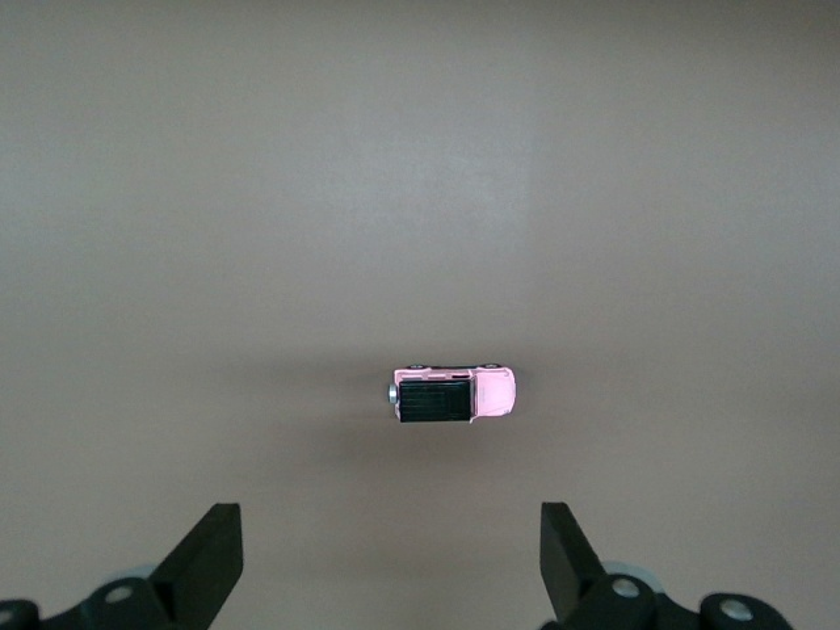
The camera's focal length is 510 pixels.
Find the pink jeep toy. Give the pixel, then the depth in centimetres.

[452, 394], 50.2 cm

